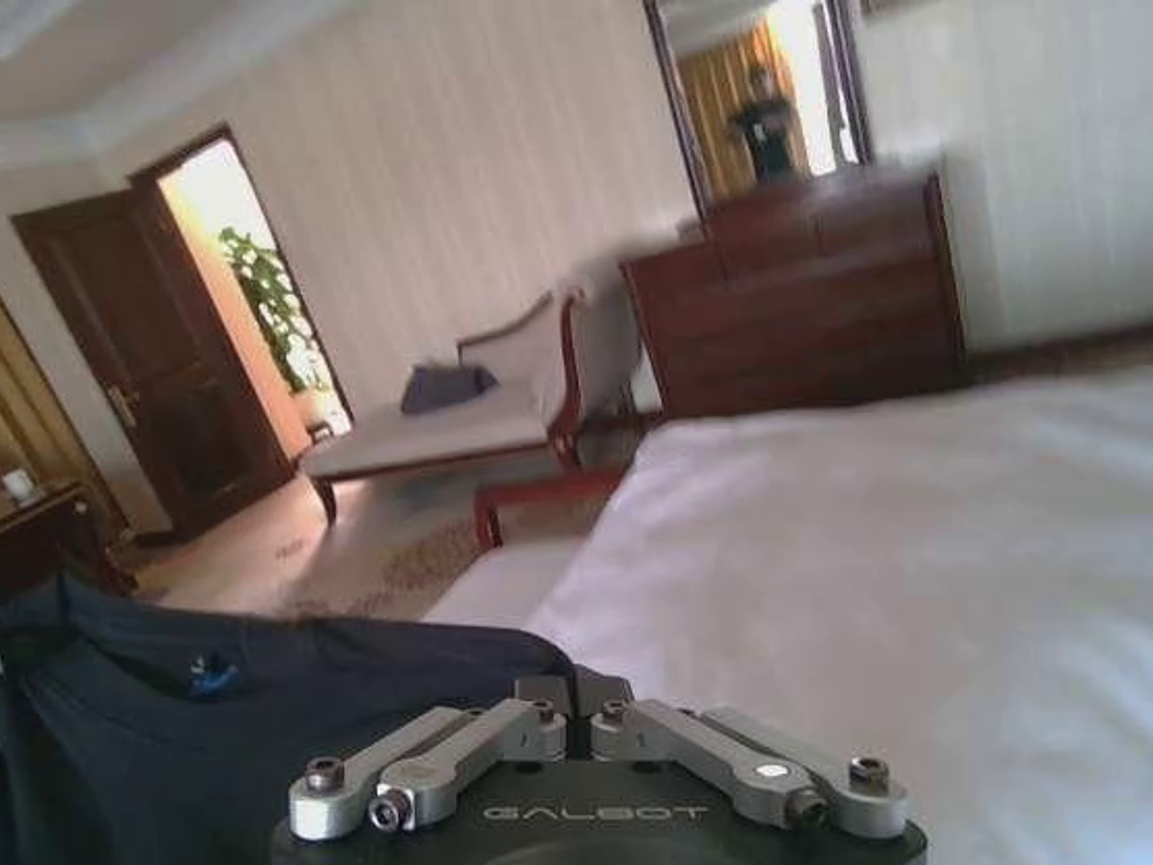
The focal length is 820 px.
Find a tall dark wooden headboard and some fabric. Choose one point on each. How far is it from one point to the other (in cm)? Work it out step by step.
Tall dark wooden headboard: at (807, 295), depth ≈ 298.1 cm
Fabric: at (434, 388), depth ≈ 410.3 cm
Offset across the image ≈ 151.1 cm
Depth offset = 410.3 - 298.1 = 112.2 cm
Total distance = √(offset across the image² + depth offset²) = √(151.1² + 112.2²) = 188.2 cm
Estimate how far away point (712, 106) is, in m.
3.219
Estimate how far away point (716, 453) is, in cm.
167.4
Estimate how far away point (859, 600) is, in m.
1.069
